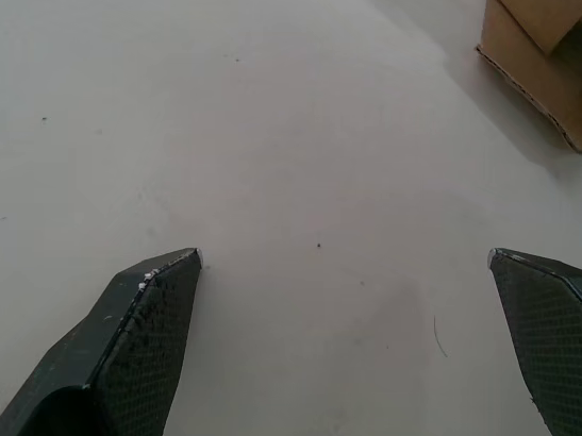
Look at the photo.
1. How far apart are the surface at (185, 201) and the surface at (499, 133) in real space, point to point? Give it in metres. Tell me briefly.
That's roughly 0.117 m.
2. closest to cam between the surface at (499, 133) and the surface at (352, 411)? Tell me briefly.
It's the surface at (352, 411).
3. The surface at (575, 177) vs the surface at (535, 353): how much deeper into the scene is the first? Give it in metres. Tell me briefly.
The surface at (575, 177) sits 0.075 m further back.
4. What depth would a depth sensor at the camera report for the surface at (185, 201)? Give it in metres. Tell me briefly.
Its depth is about 0.112 m.
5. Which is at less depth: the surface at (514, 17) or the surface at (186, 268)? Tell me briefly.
The surface at (186, 268) is nearer.
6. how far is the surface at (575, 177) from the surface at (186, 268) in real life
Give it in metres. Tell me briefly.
Close to 0.147 m.
